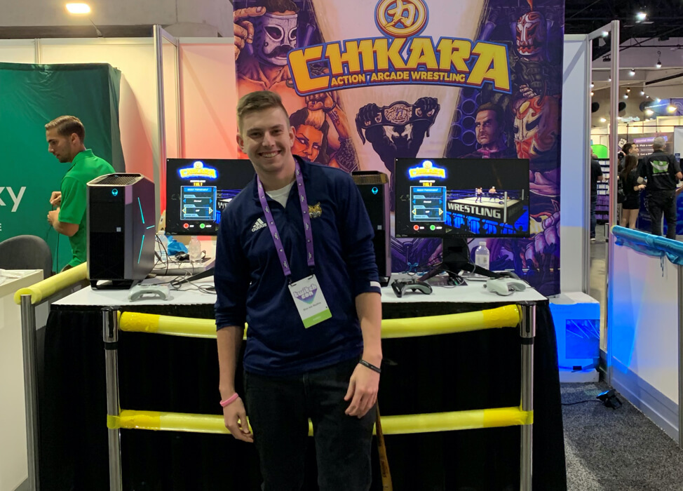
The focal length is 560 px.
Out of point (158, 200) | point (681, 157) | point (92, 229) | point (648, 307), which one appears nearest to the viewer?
point (92, 229)

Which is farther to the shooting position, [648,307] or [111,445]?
[648,307]

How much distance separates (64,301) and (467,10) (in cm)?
315

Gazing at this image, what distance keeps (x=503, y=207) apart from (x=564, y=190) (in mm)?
1747

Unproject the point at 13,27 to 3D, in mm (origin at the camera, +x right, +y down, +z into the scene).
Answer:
(-4189, -2791, 7184)

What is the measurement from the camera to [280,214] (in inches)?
56.4

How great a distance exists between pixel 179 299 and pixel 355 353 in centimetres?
101

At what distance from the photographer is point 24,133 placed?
5062 mm

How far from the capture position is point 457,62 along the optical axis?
153 inches

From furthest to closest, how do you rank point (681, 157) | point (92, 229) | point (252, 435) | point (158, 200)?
point (681, 157) > point (158, 200) > point (92, 229) > point (252, 435)

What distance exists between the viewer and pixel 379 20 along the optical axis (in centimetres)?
387

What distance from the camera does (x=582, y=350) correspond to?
3641 millimetres

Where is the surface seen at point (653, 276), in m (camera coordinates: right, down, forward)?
(1.72, 0.17, 3.11)

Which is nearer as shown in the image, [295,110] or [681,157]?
[295,110]

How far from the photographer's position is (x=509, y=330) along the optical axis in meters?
2.13

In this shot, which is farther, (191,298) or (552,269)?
(552,269)

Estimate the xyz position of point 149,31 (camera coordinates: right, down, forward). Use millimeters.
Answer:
(-2584, -2877, 7574)

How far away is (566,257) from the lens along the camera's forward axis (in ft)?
13.7

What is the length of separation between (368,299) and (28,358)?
4.66ft

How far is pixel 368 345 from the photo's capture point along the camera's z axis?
1.42 meters

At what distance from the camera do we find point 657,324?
10.0 ft

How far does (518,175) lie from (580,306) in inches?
55.0

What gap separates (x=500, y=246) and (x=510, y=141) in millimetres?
743
